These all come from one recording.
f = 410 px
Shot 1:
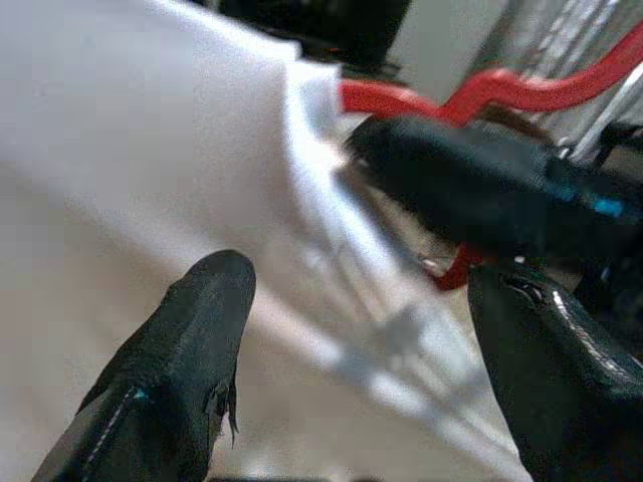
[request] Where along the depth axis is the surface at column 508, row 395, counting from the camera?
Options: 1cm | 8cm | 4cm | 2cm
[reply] 8cm
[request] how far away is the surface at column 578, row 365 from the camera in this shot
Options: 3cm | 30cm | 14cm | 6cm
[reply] 6cm
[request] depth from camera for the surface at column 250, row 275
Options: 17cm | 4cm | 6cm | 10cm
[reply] 10cm
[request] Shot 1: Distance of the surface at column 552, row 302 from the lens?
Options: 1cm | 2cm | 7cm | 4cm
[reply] 7cm
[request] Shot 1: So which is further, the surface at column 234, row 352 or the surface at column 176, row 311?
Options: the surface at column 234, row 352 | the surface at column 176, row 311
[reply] the surface at column 234, row 352
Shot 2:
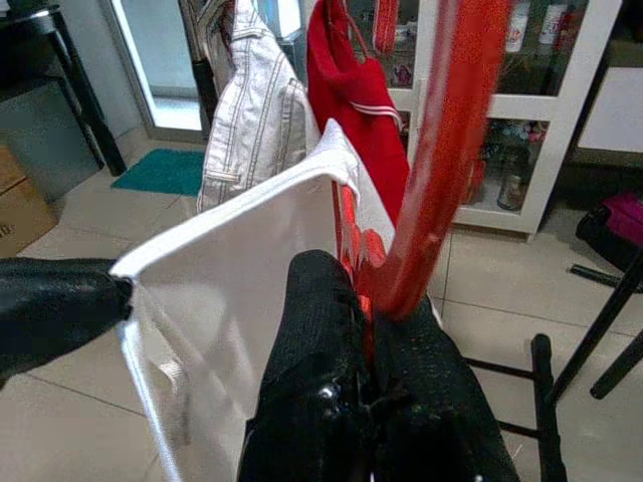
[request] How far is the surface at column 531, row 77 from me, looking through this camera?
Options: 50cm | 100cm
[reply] 100cm
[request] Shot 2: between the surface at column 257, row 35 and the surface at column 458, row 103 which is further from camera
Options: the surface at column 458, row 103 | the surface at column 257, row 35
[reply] the surface at column 257, row 35
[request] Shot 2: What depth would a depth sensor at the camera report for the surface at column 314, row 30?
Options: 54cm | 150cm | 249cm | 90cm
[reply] 54cm
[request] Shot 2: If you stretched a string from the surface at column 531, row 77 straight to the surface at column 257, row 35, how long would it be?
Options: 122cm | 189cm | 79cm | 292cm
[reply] 79cm
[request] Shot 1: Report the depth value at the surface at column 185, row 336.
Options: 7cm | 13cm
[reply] 7cm
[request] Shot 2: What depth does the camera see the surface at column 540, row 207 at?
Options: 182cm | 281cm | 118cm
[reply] 118cm
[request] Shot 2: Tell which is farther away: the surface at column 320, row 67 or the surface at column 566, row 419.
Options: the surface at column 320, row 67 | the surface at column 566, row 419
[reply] the surface at column 566, row 419
